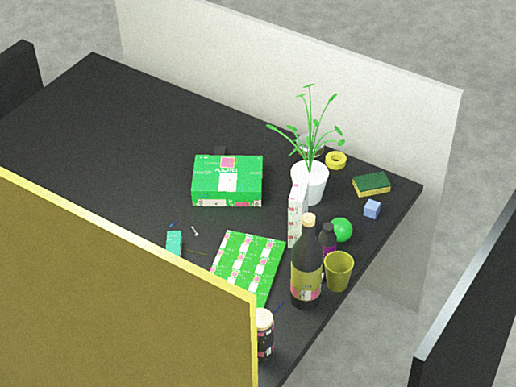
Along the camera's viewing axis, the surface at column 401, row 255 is two hundred ninety-three centimetres out.
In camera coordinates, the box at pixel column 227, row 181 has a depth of two hundred thirty-six centimetres.
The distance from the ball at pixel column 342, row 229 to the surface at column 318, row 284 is twenty-three centimetres.
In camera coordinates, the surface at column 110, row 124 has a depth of two hundred sixty-four centimetres.
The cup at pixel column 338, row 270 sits two hundred seventeen centimetres from the camera.
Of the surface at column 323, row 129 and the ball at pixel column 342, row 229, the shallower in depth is the ball at pixel column 342, row 229.
